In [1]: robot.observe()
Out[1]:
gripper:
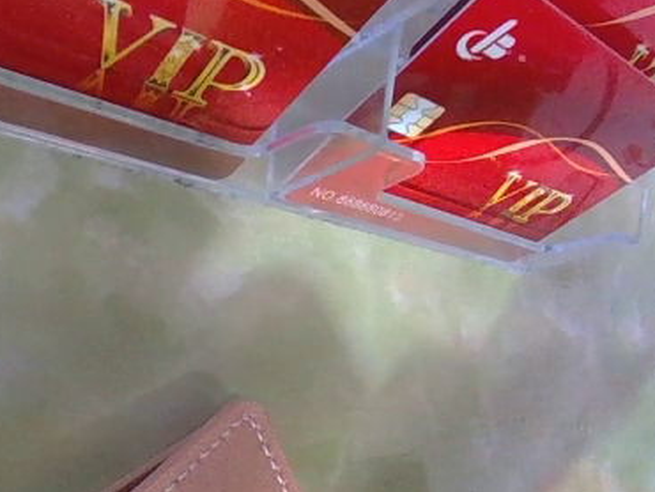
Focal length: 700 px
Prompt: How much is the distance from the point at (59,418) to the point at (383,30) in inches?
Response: roughly 3.1 inches

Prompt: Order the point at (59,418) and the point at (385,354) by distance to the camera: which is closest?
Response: the point at (59,418)

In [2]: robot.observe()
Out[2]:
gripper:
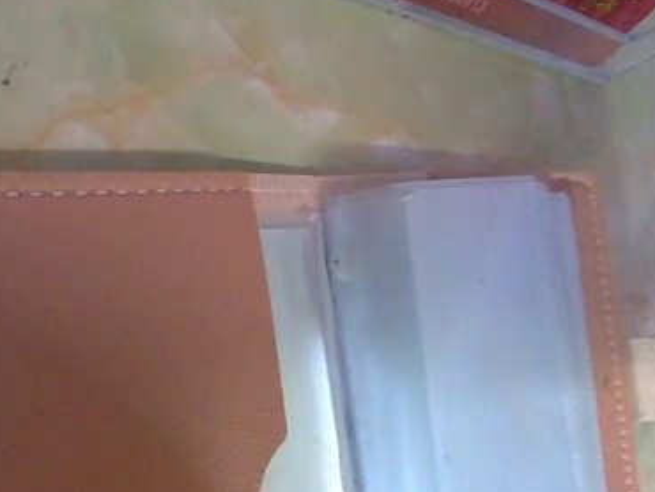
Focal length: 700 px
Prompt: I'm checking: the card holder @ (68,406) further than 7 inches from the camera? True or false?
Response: false

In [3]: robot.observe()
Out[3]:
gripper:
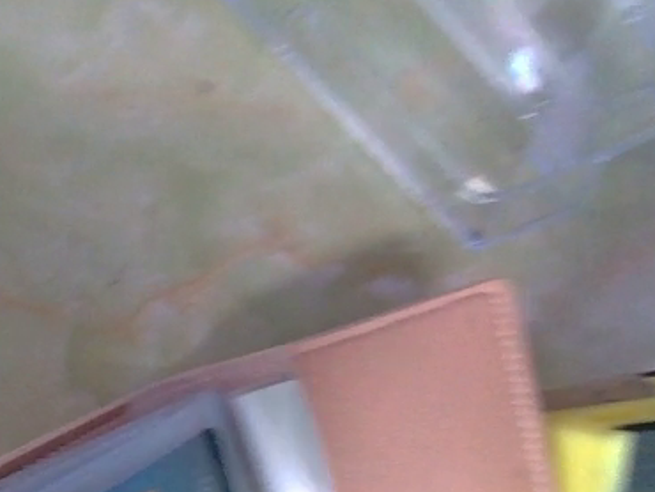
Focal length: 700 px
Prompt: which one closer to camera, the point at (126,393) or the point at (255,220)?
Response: the point at (126,393)

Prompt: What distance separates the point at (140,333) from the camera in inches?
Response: roughly 5.9 inches

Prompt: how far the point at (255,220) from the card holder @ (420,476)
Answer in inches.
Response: roughly 2.8 inches

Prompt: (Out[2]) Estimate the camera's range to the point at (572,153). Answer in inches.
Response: roughly 7.5 inches

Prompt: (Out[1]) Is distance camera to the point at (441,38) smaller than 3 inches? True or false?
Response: false

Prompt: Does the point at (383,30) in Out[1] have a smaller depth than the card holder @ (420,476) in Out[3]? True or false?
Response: true

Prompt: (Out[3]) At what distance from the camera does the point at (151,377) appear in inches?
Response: roughly 5.9 inches

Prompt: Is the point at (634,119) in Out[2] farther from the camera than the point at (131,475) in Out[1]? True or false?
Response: true

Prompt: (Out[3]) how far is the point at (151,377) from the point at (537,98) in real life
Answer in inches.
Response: roughly 6.2 inches

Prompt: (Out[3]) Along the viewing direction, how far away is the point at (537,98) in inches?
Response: roughly 9.4 inches

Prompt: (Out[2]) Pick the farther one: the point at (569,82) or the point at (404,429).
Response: the point at (569,82)

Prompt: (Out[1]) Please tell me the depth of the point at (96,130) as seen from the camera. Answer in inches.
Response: roughly 4.3 inches

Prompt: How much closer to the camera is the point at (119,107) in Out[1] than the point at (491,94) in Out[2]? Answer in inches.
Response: 2.4 inches

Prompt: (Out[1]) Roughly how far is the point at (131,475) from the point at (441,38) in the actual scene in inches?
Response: roughly 3.4 inches

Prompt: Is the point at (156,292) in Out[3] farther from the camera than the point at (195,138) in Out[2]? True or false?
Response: true

